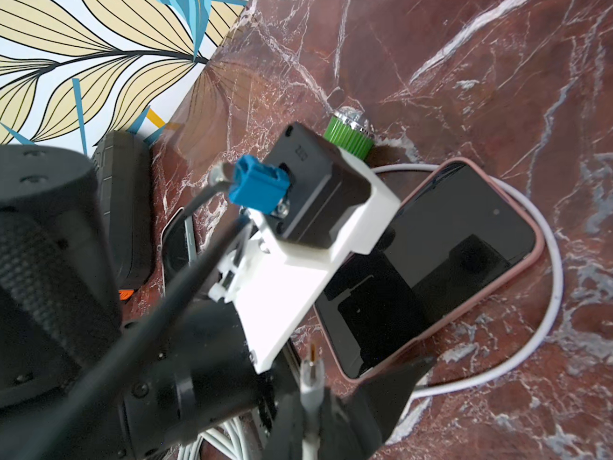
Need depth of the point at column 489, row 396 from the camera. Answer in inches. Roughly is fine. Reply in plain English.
Along the camera's viewing axis, the point at column 489, row 396 is 7 in out.
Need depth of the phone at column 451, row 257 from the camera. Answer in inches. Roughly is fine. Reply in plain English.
Along the camera's viewing axis, the phone at column 451, row 257 is 7 in out.
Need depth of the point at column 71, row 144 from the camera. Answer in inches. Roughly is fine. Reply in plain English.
Along the camera's viewing axis, the point at column 71, row 144 is 23 in out.
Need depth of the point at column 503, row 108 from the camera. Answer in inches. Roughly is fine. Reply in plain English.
Along the camera's viewing axis, the point at column 503, row 108 is 8 in out.
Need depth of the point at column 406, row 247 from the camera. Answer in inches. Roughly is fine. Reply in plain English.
Along the camera's viewing axis, the point at column 406, row 247 is 8 in out.
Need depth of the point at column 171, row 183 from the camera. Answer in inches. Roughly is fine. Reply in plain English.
Along the camera's viewing axis, the point at column 171, row 183 is 21 in out.
